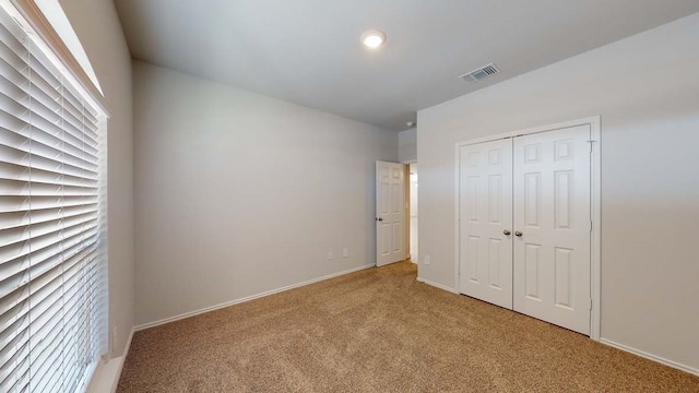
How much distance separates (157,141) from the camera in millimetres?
2402

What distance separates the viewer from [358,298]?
303 centimetres

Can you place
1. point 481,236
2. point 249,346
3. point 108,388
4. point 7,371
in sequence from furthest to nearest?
point 481,236, point 249,346, point 108,388, point 7,371

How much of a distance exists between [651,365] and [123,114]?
15.1 feet

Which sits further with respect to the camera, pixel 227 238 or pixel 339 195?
pixel 339 195

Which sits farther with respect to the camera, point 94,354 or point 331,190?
point 331,190

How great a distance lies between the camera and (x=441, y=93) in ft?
10.00

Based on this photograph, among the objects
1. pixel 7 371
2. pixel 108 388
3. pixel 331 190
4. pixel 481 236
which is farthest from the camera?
pixel 331 190

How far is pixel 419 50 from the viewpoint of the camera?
7.21ft

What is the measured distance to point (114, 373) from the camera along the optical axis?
62.5 inches

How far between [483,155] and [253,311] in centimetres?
326

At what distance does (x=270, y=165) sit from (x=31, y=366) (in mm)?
2537

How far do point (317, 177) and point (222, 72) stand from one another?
1726mm

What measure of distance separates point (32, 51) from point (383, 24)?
1.91m

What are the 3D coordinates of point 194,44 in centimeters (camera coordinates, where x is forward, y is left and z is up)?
(210, 135, 133)

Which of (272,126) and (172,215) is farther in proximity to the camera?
(272,126)

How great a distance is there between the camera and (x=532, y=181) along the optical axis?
2.57 metres

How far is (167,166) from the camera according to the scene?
245 centimetres

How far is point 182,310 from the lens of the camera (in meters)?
2.53

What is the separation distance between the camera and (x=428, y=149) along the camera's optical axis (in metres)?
3.52

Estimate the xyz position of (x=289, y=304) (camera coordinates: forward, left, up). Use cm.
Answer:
(288, 71, -129)

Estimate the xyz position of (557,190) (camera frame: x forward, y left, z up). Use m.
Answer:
(2.41, -2.08, 0.06)

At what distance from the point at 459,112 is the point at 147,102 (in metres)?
3.52
